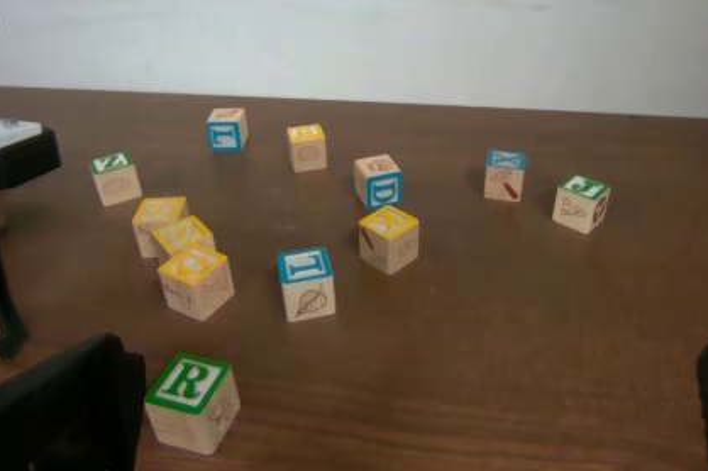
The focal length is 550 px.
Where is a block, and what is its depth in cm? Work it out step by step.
Position in the image: (390, 226)
Edges: (389, 207), (389, 273)
Span in the image = 273 - 207 = 66 px
Physical span: about 4.5 cm
Distance = focal length * physical span / span in the image = 550 * 4.5 / 66 = 37.5 cm
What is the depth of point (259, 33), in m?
0.604
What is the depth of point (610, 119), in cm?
59.3
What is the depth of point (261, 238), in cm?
40.6
